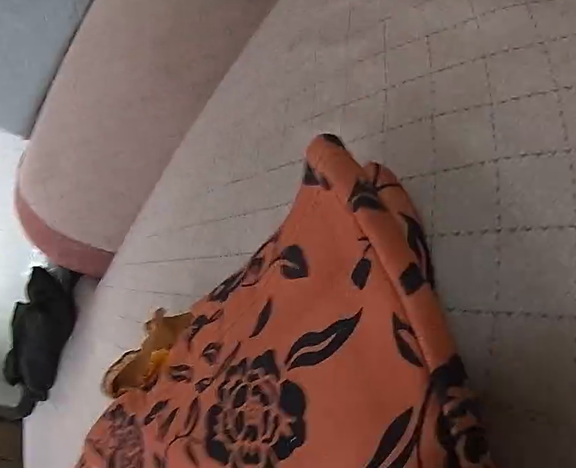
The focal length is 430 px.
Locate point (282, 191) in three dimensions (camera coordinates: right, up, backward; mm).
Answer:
(-3, 29, -290)

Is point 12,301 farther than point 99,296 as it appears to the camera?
Yes

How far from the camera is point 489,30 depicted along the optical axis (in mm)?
190

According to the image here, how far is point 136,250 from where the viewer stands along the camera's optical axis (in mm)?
530

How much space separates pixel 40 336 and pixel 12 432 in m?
0.811

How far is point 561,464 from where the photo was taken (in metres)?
0.098

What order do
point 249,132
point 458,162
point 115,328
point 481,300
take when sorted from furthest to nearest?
point 115,328 > point 249,132 > point 458,162 > point 481,300

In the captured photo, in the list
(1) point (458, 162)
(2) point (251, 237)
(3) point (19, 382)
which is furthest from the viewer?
(3) point (19, 382)

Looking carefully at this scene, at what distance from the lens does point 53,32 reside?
23.26 inches

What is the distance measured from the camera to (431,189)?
0.603 ft

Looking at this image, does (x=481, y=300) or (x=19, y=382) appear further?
(x=19, y=382)

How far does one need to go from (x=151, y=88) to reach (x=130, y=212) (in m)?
0.199

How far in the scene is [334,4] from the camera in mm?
339

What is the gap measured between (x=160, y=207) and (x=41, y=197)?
0.942 feet

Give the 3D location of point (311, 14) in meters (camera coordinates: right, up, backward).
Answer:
(0.027, 0.210, -0.366)

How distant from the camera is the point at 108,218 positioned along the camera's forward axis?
645mm

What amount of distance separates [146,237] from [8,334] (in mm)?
965

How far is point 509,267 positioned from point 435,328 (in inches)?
1.45

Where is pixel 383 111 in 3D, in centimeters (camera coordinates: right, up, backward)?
(5.3, 7.1, -23.2)

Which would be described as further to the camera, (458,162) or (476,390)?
(458,162)

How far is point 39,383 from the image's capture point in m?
0.681

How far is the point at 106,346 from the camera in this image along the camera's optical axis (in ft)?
1.603

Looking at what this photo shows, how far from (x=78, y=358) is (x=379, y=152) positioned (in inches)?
22.05
